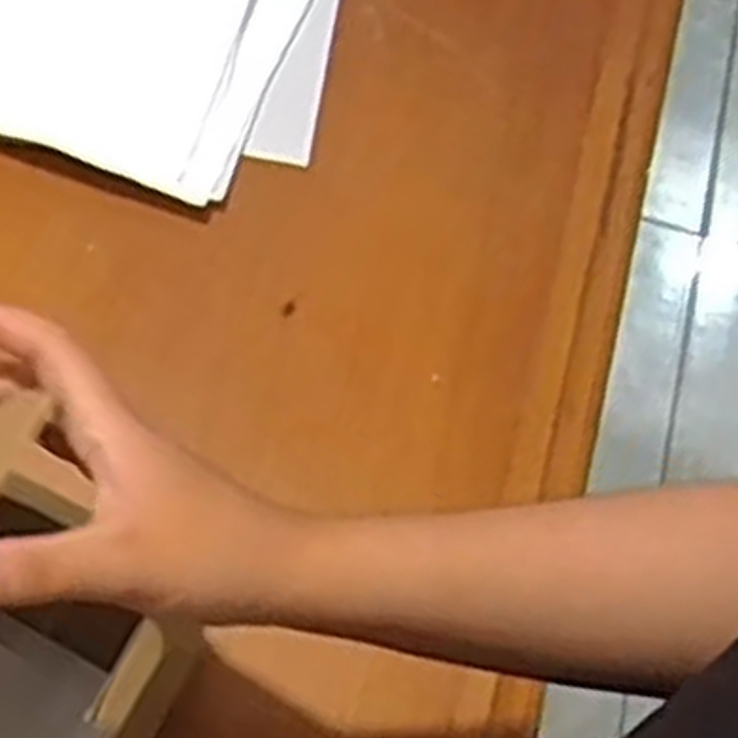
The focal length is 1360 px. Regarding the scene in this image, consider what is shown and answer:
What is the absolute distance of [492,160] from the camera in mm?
735

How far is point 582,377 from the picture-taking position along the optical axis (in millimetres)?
691

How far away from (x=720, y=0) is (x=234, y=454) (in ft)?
4.473

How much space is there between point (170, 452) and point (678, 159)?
1355mm

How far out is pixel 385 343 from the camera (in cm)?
68.5

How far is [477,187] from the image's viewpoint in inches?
28.65

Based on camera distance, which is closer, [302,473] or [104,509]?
[104,509]

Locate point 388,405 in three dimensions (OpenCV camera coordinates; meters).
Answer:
(0.009, 0.018, 0.670)

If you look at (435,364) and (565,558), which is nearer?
(565,558)

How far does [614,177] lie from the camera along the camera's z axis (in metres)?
0.751

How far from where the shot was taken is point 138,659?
1.555 feet

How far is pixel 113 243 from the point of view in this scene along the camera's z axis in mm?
684

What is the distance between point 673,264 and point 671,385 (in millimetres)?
154

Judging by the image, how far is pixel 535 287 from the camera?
2.333ft

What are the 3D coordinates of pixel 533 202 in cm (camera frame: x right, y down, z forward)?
(8.5, -8.7, 73.0)

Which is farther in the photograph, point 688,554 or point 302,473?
point 302,473

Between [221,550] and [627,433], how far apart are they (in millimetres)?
1143

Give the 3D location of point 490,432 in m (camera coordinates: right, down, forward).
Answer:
(0.057, 0.030, 0.665)

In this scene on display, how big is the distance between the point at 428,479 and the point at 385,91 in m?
0.233

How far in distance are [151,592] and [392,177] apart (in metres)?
0.373

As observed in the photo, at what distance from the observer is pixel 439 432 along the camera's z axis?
2.186 ft
